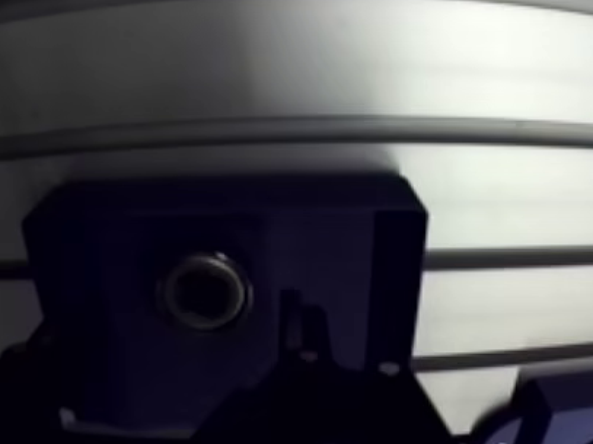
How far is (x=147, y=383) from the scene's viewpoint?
215mm

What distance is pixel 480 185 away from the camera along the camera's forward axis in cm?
19.3

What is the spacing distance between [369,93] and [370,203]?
0.038 m

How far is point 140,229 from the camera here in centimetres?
18.9

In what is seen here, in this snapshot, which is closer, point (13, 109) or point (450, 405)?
point (13, 109)

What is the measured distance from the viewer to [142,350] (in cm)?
20.8

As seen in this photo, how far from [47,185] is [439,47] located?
0.471 ft

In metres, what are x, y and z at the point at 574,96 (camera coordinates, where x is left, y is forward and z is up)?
(-0.099, 0.179, 0.046)

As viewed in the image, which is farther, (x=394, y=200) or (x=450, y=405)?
(x=450, y=405)

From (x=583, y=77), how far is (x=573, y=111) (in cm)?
1.3

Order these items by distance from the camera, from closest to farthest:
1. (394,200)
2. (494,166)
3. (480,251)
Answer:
(394,200)
(494,166)
(480,251)

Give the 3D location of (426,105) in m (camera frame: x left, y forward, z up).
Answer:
(-0.043, 0.180, 0.039)

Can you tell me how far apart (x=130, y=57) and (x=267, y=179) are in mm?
61

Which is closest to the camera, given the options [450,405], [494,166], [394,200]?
[394,200]

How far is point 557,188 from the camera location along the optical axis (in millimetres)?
193

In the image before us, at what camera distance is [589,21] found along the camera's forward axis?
16.8 cm

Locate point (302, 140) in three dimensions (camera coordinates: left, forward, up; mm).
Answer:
(-2, 187, 27)

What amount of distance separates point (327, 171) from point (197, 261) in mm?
53

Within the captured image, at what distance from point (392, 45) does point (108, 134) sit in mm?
101

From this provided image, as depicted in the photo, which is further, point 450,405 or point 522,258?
point 450,405

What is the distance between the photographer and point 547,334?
221 mm

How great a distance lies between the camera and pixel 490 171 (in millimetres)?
190

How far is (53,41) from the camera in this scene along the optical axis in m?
0.166
